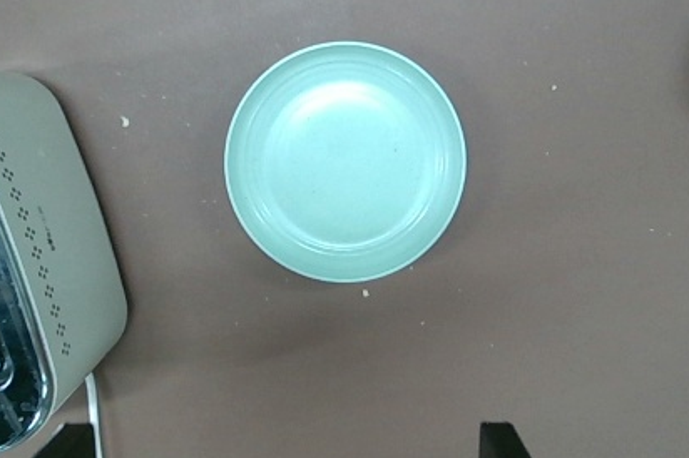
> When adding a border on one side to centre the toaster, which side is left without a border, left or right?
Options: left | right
right
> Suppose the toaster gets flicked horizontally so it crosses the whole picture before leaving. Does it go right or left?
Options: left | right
right
